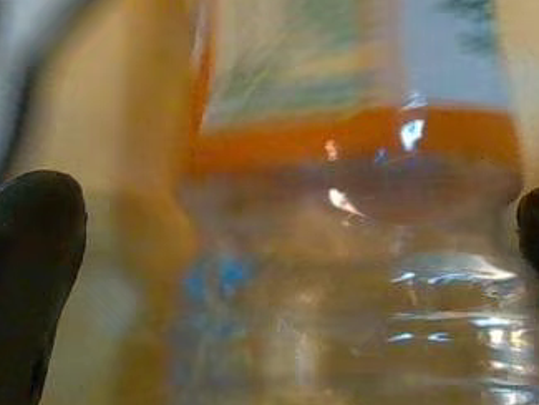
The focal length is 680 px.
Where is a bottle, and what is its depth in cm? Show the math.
Position in the image: (362, 399)
Endpoints: (191, 146), (516, 146)
Size in pixels = 516 − 191 = 325 px
True size ≈ 4.2 cm
Depth = focal length × true size ÷ size in pixels = 680 × 4.2 ÷ 325 = 8.8 cm
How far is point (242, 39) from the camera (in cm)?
9.0
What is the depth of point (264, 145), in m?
0.09
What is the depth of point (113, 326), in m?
0.11
